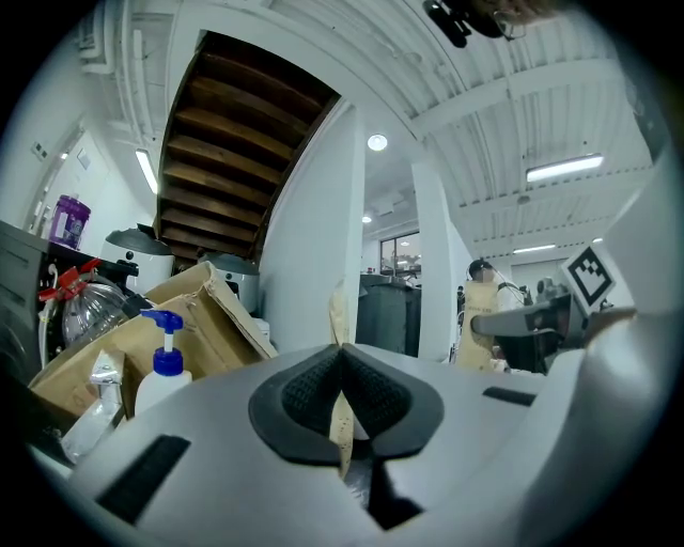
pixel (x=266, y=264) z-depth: 1826 mm.
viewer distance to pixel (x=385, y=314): 913 mm.
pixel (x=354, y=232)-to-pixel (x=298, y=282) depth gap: 275 mm.
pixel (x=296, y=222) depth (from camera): 1301 mm.
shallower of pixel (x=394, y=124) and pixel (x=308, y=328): Pixel (x=308, y=328).
